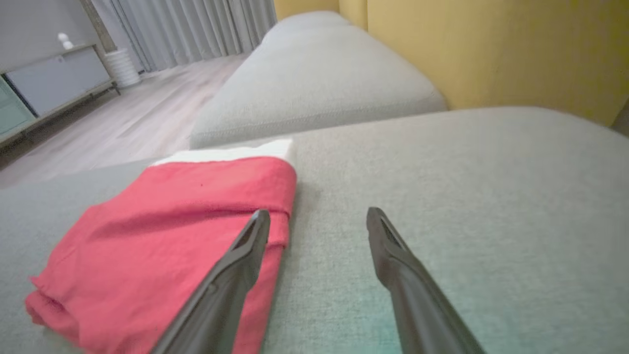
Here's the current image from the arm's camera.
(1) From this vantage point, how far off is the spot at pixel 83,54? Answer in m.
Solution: 2.017
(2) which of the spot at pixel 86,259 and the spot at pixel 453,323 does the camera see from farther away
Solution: spot at pixel 86,259
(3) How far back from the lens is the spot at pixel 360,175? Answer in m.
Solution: 0.230
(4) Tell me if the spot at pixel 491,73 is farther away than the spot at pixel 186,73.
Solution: Nope
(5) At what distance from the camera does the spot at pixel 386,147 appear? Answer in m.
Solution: 0.265
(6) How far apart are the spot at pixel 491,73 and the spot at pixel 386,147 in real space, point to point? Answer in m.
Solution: 0.307
